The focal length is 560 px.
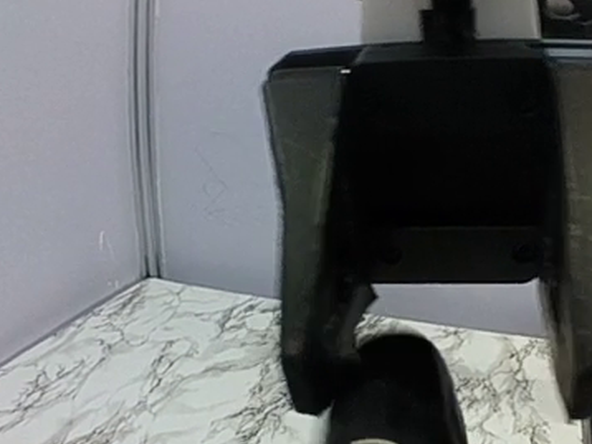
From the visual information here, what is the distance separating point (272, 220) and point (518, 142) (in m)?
0.764

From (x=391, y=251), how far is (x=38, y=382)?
2.028 ft

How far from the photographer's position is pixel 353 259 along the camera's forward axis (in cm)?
13.9

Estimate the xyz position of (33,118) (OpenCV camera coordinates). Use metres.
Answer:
(-0.374, -0.148, 0.729)

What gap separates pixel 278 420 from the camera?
56.3cm

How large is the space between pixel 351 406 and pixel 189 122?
87.5cm

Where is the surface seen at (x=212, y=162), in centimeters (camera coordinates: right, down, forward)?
(-13.8, -9.8, 91.5)

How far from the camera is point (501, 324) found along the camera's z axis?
761 millimetres

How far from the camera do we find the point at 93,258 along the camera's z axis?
87.2 cm

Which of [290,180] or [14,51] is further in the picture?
[14,51]

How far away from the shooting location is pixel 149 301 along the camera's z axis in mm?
859

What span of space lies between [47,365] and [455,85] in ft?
2.259

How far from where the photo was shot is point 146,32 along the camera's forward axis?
89.6cm

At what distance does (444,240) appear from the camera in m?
0.153

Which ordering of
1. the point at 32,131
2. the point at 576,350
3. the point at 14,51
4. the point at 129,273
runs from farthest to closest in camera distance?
the point at 129,273 → the point at 32,131 → the point at 14,51 → the point at 576,350

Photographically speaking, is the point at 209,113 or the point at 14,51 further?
the point at 209,113

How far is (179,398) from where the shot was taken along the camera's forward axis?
23.74 inches

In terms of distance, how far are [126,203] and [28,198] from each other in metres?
0.219

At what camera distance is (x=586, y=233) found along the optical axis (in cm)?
8.9

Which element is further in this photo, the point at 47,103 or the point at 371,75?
the point at 47,103

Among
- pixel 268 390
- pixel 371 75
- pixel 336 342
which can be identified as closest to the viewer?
pixel 336 342

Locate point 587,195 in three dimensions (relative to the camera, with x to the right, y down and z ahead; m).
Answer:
(0.054, -0.005, 0.093)

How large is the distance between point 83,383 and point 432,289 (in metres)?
0.498
